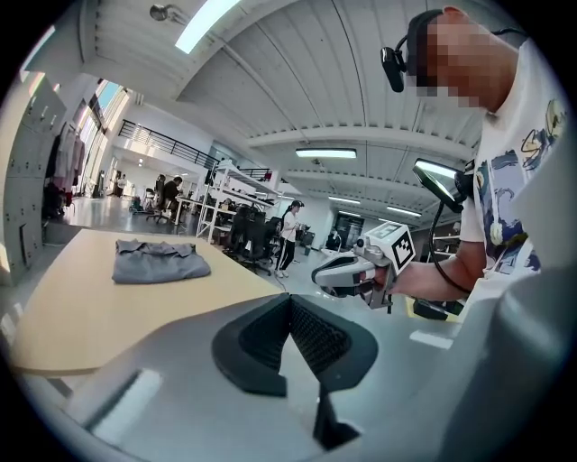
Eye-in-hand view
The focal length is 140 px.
[INFO] closer to camera (the spot at pixel (373, 301) vs the spot at pixel (273, 181)): the spot at pixel (373, 301)
[INFO] real distance the spot at pixel (373, 301) to the spot at pixel (395, 185): 4.08 meters
[INFO] camera range to the spot at pixel (260, 266): 2.69 meters
[INFO] the spot at pixel (364, 148) or the spot at pixel (395, 185) farther away: the spot at pixel (395, 185)
[INFO] the spot at pixel (325, 113) depth: 1.69 meters
[INFO] the spot at pixel (273, 181) to the spot at pixel (388, 160) dist: 3.24 meters
[INFO] the spot at pixel (388, 160) depth value: 2.25 meters
